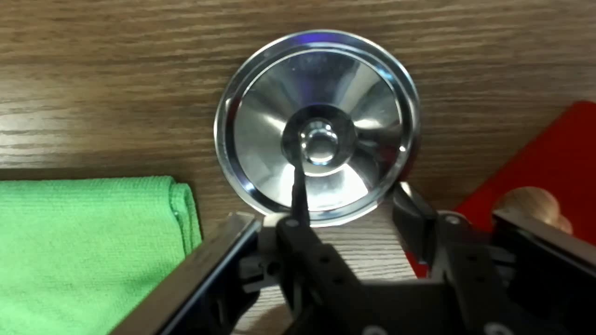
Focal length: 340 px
**What's the range from the camera to the surface at (180,232)?
1. 124 mm 2. 176 mm**
2.

**Estimate depth: the surface at (94,54).
1. 618 mm 2. 1254 mm 3. 150 mm 4. 305 mm**
3.

**For this image, determine the depth of the surface at (37,26).
1. 982 mm 2. 275 mm 3. 146 mm 4. 520 mm**
3.

